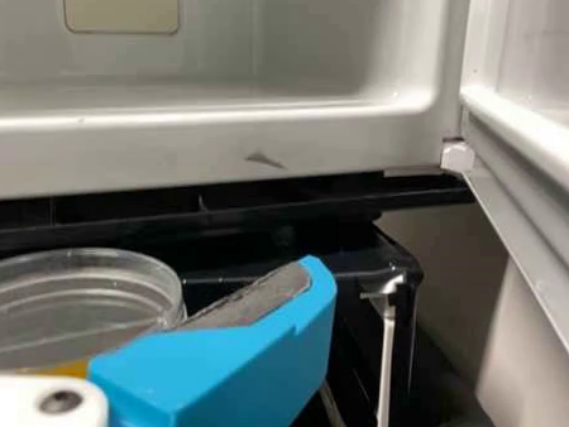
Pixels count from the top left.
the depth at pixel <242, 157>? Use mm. approximately 274 mm
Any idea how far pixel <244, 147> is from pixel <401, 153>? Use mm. approximately 84 mm
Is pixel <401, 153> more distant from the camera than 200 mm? yes
